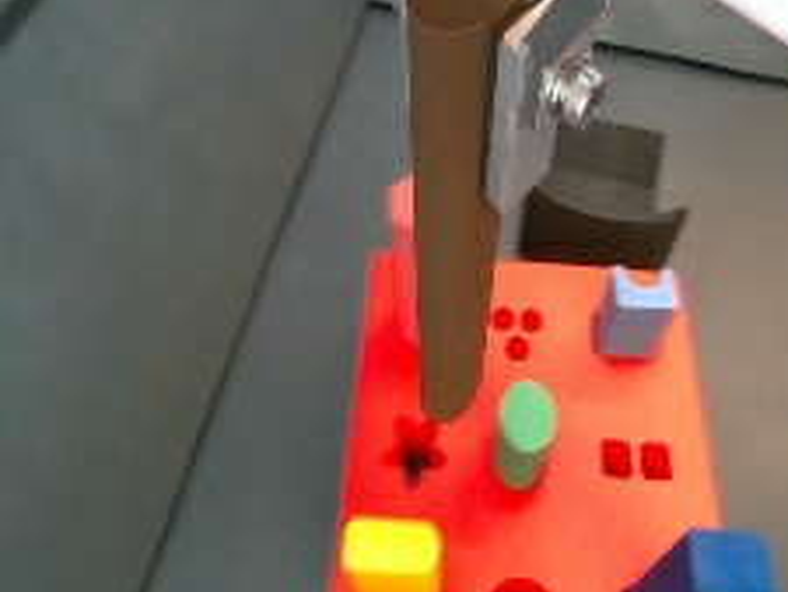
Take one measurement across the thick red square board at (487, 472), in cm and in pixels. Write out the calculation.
True size ≈ 22.9 cm
Endpoints: (348, 472), (712, 472)
Size in the image = 712 - 348 = 364 px
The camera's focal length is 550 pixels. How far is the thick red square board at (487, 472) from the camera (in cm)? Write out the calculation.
Depth = focal length · true size / size in the image = 550 · 22.9 / 364 = 34.6 cm
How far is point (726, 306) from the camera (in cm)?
45.5
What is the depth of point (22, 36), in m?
0.36
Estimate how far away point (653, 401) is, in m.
0.36
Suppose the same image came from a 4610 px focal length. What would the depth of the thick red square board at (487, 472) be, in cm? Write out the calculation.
Depth = focal length · true size / size in the image = 4610 · 22.9 / 364 = 290.0 cm
